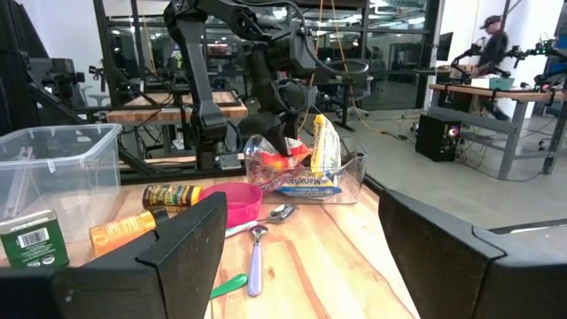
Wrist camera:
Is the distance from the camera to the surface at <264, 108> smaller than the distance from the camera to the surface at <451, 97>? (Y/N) Y
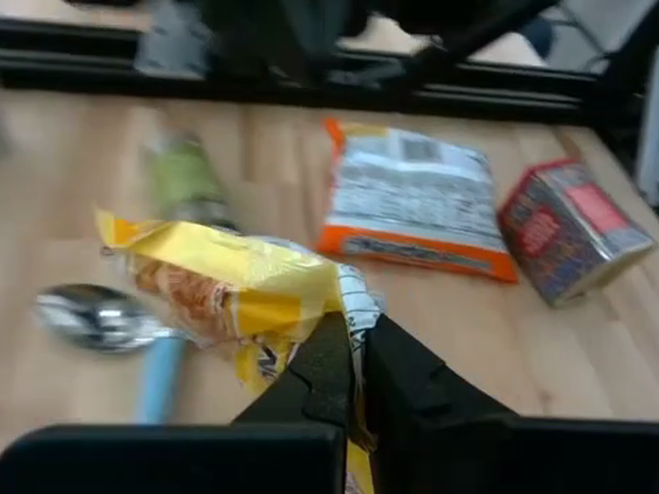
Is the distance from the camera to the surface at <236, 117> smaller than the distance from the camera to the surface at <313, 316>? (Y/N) N
